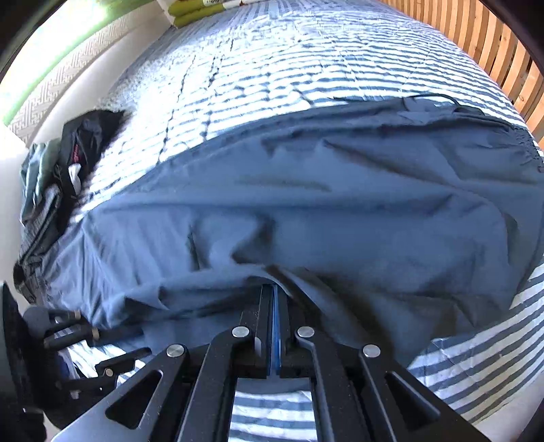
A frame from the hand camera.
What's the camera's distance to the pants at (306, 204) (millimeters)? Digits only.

160

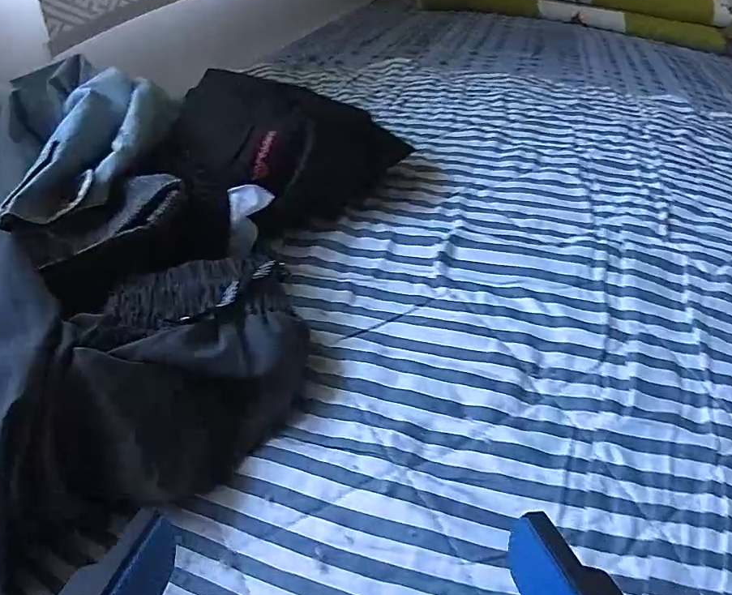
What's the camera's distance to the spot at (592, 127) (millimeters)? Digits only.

589

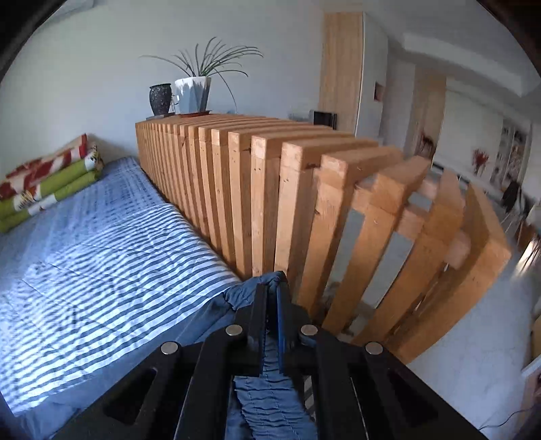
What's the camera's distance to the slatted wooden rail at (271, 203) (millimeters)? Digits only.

293

